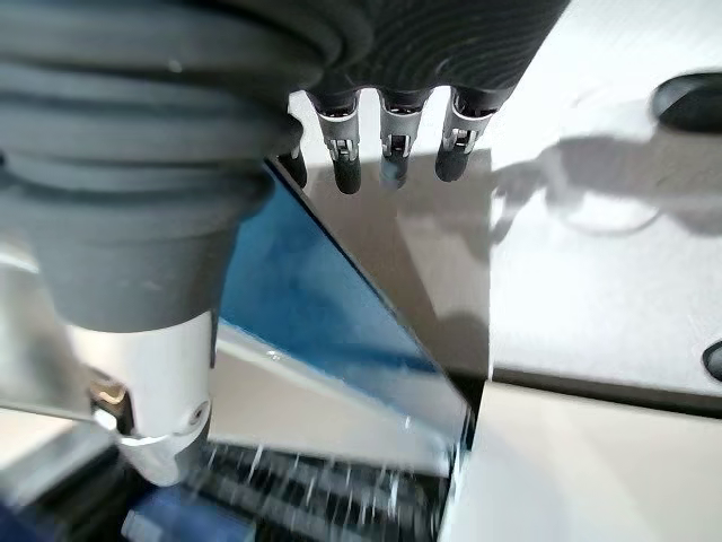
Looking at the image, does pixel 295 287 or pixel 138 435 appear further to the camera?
pixel 295 287

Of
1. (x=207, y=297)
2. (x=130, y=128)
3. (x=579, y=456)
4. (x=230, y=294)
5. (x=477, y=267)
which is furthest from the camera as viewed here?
(x=477, y=267)

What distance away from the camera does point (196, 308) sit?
2.55 inches

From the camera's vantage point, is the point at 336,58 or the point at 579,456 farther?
the point at 579,456

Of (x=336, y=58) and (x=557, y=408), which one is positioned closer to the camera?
(x=336, y=58)

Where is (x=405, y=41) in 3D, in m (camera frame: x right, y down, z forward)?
(0.010, -0.042, 0.062)

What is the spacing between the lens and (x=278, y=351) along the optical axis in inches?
4.21

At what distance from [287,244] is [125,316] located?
0.055 metres

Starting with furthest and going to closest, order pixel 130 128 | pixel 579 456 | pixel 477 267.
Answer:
pixel 477 267
pixel 579 456
pixel 130 128

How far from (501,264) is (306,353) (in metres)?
0.464

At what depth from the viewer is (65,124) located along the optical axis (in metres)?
0.041

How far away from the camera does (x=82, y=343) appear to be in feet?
0.197

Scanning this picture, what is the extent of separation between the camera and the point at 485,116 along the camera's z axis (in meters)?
0.122

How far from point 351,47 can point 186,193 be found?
3.7cm

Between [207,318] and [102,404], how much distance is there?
0.084 ft

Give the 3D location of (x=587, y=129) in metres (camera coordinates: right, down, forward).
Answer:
(0.304, -0.197, 0.454)

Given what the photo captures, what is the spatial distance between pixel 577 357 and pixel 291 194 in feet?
1.738

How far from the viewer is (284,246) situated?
4.20 inches

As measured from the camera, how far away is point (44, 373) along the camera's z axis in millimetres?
110

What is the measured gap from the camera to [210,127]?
1.85 inches

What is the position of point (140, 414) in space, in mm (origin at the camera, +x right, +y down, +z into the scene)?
(-42, 26, 72)

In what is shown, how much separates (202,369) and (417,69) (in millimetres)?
75

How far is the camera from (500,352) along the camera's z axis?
1.773 feet
